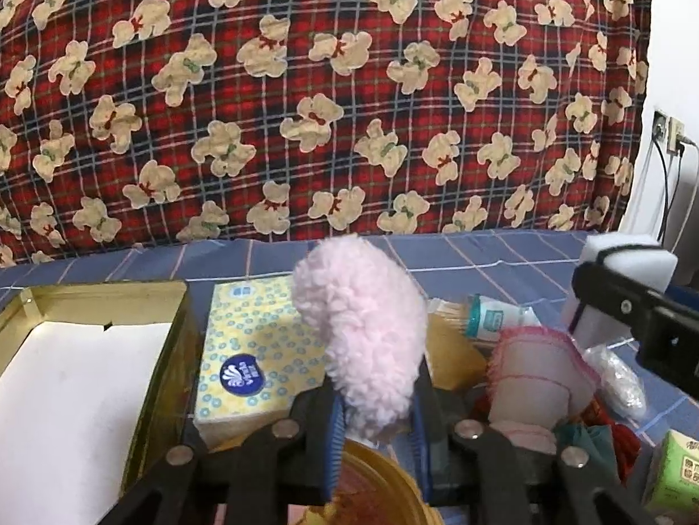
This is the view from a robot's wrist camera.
- Measure the pink fluffy puff for me, longest side. Report lengths in inches. Answer in JSON.
- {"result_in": 2.3}
- Depth of the pink fluffy puff from the viewer (inches)? Answer in JSON.
- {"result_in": 3.9}
